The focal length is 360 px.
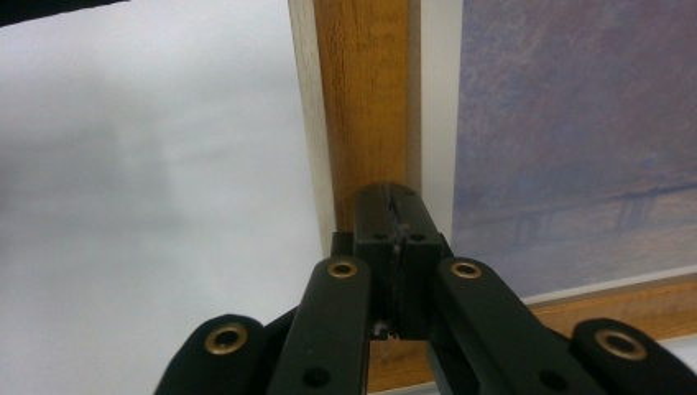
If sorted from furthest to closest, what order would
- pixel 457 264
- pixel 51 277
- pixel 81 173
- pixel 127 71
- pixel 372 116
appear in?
pixel 127 71
pixel 81 173
pixel 51 277
pixel 372 116
pixel 457 264

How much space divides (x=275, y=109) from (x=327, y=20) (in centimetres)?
19.4

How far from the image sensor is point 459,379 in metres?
0.07

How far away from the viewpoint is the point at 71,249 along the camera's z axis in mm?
206

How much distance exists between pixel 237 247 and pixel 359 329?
6.41 inches

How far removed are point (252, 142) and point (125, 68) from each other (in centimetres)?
14.9

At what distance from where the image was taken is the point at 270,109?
273 millimetres

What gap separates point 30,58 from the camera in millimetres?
303

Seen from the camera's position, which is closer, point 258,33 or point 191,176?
point 191,176

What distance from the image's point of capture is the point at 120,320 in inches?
7.23

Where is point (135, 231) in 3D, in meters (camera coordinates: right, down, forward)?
(-0.126, 0.020, 0.210)

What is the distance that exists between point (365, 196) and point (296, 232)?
0.12 meters

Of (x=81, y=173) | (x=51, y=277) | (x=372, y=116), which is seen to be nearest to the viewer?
(x=372, y=116)

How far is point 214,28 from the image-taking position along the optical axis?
32.2 cm

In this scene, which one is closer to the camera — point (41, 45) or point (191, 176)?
point (191, 176)

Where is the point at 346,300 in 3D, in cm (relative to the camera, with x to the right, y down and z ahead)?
(0.0, 1.8, 6.2)

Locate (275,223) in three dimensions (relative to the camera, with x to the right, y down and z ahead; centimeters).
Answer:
(-4.3, 1.6, 21.4)

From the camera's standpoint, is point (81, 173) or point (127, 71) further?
point (127, 71)

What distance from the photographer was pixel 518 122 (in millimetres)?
117

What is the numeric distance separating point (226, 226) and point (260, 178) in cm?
4.0

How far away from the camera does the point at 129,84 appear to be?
0.29 metres

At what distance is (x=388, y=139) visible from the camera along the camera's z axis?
0.10 m
